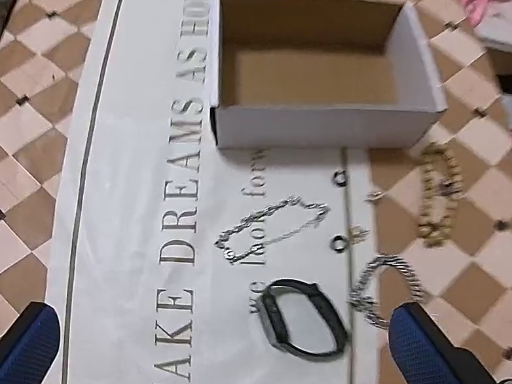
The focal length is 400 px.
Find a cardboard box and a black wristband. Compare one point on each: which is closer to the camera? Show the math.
Cardboard box: pixel (304, 72), depth ≈ 35.9 cm
Black wristband: pixel (275, 326), depth ≈ 28.5 cm
Comparison: 28.5 < 35.9
Closer to the camera: black wristband
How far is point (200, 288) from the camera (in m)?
0.300
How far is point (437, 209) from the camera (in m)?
0.313
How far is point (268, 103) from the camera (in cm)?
35.0
